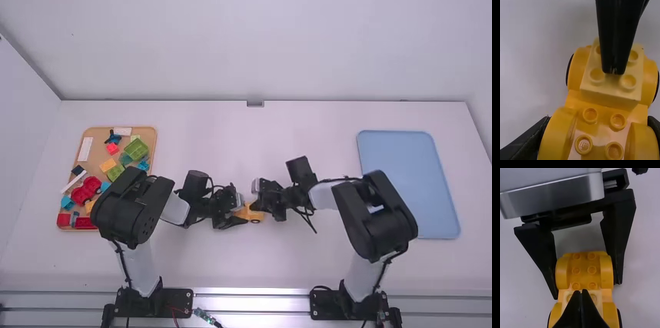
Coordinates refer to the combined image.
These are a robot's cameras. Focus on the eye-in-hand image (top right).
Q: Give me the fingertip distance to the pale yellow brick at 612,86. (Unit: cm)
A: 3.8 cm
